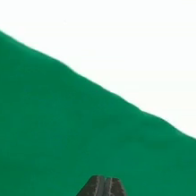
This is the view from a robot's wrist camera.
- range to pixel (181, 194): 31.5 centimeters
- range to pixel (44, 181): 21.7 centimeters
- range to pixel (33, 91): 21.5 centimeters
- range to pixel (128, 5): 27.5 centimeters
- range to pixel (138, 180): 27.6 centimeters
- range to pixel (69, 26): 23.8 centimeters
